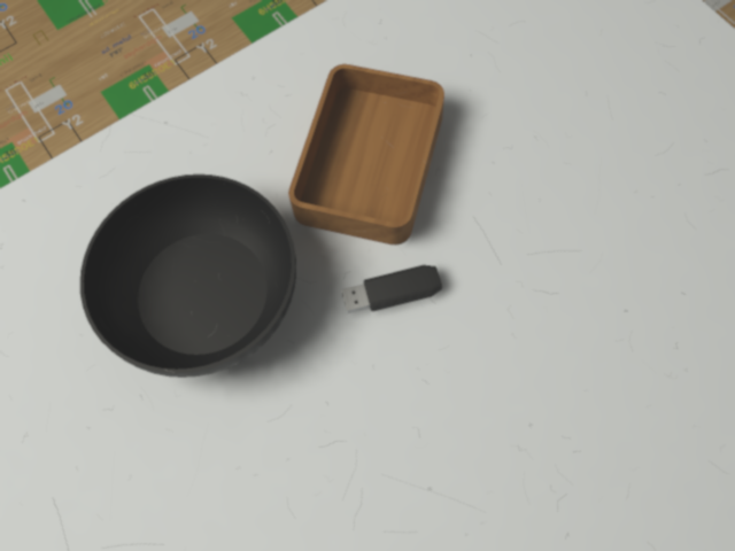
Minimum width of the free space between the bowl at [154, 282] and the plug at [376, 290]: 1.0 inches
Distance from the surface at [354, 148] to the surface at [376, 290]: 3.5 inches
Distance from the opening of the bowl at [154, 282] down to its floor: 1.2 inches
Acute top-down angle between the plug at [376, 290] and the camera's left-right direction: 14 degrees
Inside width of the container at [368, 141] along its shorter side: 2.3 inches
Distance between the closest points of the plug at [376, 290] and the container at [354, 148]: 0.7 inches
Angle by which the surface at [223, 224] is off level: 41 degrees
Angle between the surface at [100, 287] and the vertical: 23 degrees
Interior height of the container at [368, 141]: 0.7 inches
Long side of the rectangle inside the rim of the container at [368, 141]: 3.4 inches
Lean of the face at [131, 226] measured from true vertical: 25 degrees
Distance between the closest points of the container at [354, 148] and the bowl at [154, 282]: 0.5 inches
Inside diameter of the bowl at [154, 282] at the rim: 3.9 inches
